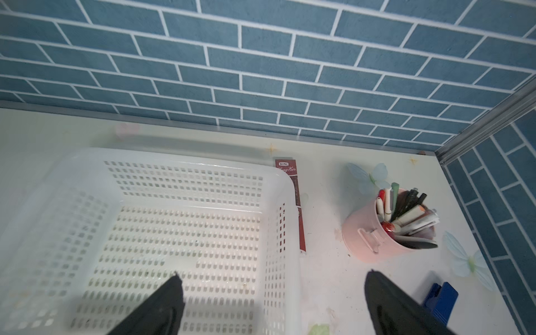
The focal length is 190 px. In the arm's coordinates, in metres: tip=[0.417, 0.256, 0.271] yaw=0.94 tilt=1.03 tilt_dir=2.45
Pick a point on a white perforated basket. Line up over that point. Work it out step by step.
White perforated basket: pixel (127, 217)
Spot straight below the gripper: (254, 294)
Offset right in the image: about -0.238 m
Offset up in the image: about 0.109 m
Image right, in the arm's axes = (cos(yaw), sin(yaw)) = (cos(0.94), sin(0.94)) = (0.590, 0.808)
Image up, in the arm's axes = (-sin(yaw), cos(yaw)) = (-0.808, 0.590)
Move = offset right * image right + offset up * image up = -0.238 * (0.590, 0.808) + 0.109 * (-0.808, 0.590) = (-0.228, -0.128) m
Goal = tip + move = (0.417, 0.256) + (-0.228, -0.128) = (0.189, 0.128) m
Length of the move = sqrt((-0.228)^2 + (-0.128)^2) = 0.261 m
Lined up to begin with (within 0.02 m)? 0.261 >= 0.02, so no
